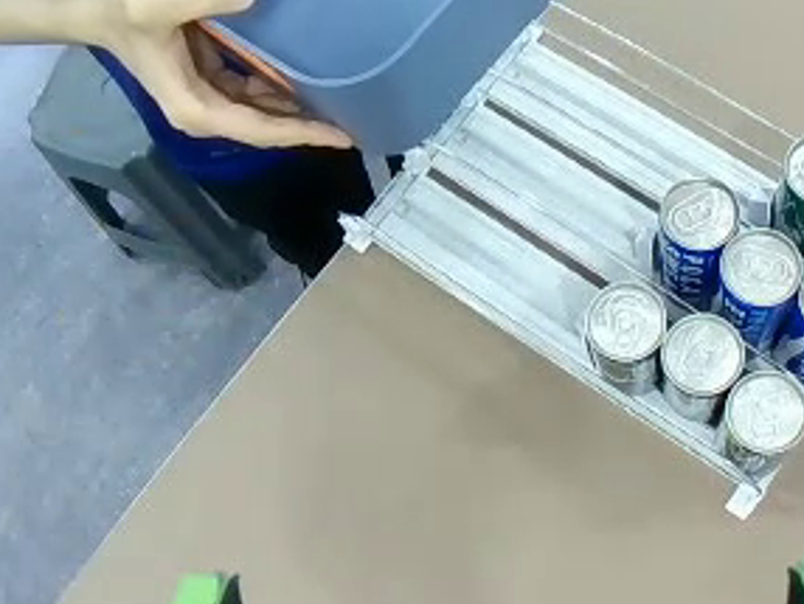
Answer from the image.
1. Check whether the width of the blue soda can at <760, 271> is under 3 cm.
No
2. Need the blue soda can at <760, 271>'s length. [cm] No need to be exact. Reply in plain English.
The length of the blue soda can at <760, 271> is about 7 cm.
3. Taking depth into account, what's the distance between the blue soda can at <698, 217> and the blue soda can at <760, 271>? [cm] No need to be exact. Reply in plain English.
Straight-line distance, the blue soda can at <698, 217> to the blue soda can at <760, 271>: 5 cm.
